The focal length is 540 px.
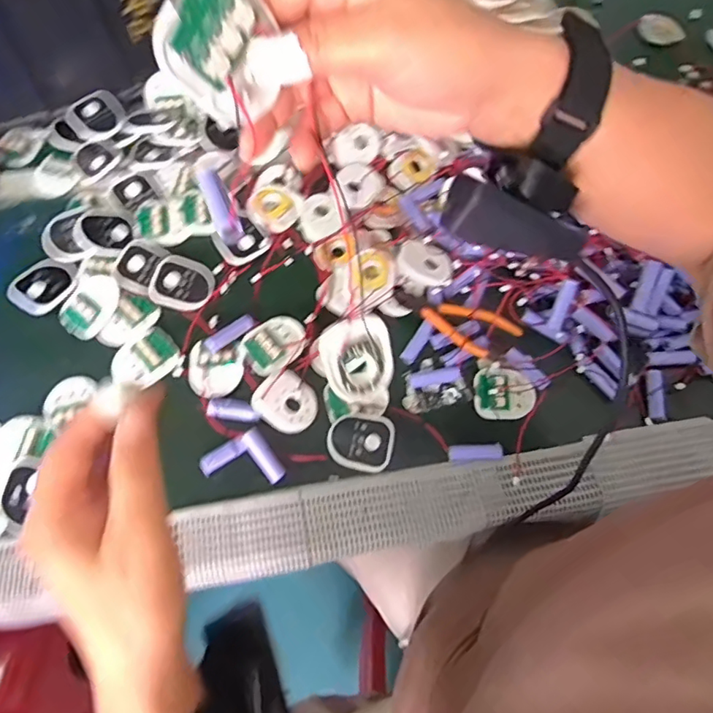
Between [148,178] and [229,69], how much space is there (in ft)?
1.381

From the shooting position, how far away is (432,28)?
213mm

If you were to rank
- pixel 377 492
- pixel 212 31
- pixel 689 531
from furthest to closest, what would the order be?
pixel 377 492
pixel 689 531
pixel 212 31

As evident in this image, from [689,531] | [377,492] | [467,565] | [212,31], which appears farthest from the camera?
[467,565]

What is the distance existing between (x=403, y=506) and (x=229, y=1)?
0.393 m

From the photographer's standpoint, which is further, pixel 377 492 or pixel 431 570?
pixel 431 570

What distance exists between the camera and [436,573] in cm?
57.5

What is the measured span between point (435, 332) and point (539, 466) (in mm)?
158

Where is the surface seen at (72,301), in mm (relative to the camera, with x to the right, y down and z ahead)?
(-277, -54, 526)

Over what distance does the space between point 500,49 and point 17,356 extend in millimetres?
497

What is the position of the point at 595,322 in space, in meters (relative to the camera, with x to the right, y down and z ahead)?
(0.231, -0.033, 0.521)

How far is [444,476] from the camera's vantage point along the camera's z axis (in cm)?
48.5

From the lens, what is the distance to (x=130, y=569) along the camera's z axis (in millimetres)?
224

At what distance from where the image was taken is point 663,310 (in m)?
0.542

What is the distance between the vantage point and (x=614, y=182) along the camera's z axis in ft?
0.894

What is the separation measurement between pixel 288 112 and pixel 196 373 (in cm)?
31.4

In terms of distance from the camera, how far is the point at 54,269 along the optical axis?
545 mm

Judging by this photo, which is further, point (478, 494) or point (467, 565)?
point (467, 565)

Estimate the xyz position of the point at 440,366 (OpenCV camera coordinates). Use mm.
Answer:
(83, 10, 528)

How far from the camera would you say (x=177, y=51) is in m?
0.200

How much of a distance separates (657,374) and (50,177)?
66.8cm

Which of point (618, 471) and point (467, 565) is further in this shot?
point (467, 565)

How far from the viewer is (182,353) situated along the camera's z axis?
0.524 metres
